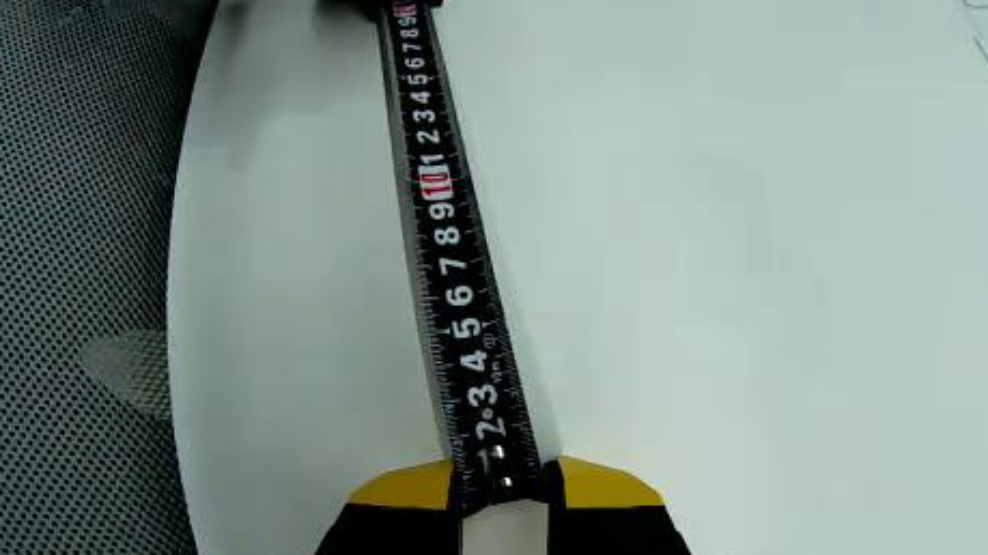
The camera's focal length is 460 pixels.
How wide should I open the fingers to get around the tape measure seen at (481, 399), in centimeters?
2.2 centimeters wide.

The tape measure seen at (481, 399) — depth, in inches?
Around 4.5 inches.

